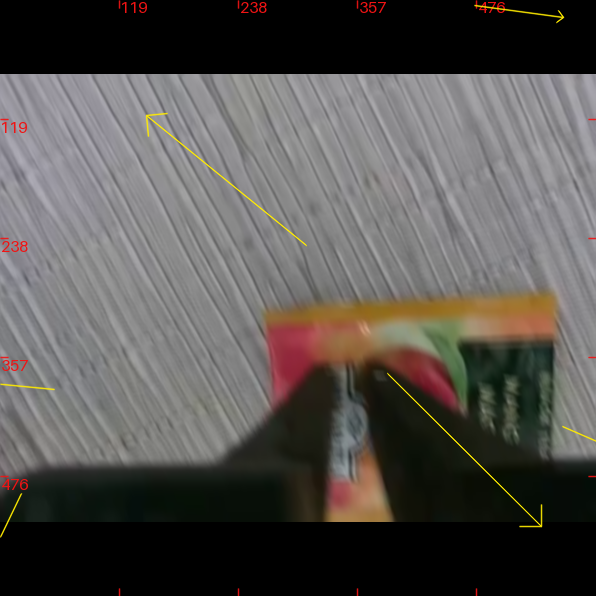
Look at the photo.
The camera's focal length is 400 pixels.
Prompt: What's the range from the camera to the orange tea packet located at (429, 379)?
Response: 0.102 m.

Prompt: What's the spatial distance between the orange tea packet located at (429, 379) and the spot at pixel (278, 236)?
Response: 0.053 m.

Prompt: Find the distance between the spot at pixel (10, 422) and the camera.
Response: 0.118 m.

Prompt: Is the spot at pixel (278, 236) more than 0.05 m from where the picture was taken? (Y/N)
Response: Y.

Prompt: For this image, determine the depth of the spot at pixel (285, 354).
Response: 0.106 m.

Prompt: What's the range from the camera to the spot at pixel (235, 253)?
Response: 0.106 m.

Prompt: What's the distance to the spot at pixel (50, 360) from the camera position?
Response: 0.114 m.

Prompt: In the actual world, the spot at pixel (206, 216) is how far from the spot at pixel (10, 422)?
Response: 0.085 m.

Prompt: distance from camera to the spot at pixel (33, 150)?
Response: 0.106 m.

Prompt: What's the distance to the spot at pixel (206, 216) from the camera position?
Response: 0.105 m.

